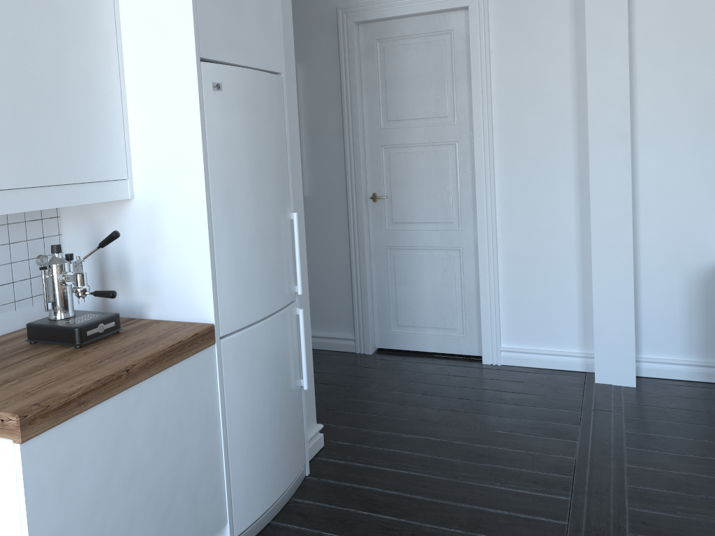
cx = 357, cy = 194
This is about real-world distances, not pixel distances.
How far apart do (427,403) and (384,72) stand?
2.20 metres

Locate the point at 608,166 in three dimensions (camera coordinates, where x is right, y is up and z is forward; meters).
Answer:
(1.45, 0.16, 3.54)

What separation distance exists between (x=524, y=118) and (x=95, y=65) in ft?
8.68

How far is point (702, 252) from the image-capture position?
3.58 metres

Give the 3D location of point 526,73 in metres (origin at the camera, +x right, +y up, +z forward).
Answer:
(1.06, 0.76, 3.87)

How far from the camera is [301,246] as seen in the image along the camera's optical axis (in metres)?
2.94

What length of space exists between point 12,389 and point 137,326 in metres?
0.57

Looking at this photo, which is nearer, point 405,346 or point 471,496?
point 471,496

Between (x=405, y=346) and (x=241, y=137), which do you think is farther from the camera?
(x=405, y=346)

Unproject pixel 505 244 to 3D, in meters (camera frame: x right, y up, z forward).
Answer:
(0.96, -0.33, 4.01)

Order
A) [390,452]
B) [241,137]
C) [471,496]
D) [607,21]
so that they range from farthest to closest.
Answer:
[607,21] > [390,452] > [471,496] > [241,137]

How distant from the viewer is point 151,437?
6.17ft

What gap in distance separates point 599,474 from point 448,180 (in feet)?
6.70

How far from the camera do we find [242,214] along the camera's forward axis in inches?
91.3

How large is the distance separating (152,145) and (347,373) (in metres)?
2.38

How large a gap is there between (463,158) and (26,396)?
10.1 ft

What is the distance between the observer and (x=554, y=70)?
380cm

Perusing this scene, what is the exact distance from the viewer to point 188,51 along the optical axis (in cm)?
212

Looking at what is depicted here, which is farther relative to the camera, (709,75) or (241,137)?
(709,75)

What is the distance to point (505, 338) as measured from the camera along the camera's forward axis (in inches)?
160

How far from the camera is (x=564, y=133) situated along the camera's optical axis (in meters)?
3.81

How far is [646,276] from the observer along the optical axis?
3700 millimetres

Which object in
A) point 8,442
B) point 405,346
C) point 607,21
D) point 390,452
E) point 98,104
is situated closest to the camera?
point 8,442
